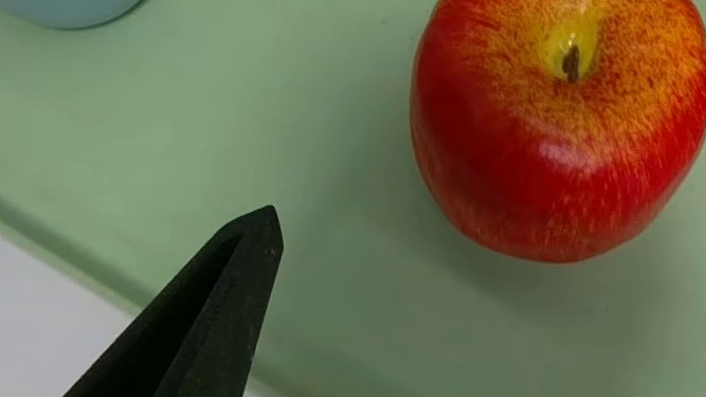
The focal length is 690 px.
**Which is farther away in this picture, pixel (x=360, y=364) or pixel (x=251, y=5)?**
Pixel (x=251, y=5), it's more distant.

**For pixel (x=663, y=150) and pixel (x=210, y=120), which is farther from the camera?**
Pixel (x=210, y=120) is deeper.

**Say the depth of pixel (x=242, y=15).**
It's about 25 centimeters away.

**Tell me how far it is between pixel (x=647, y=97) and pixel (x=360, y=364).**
Looks like 11 centimeters.

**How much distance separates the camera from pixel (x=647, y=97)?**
14 centimeters, roughly.

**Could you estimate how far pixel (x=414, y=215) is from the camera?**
Looks like 21 centimeters.

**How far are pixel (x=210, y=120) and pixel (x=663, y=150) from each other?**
It's about 15 centimeters.

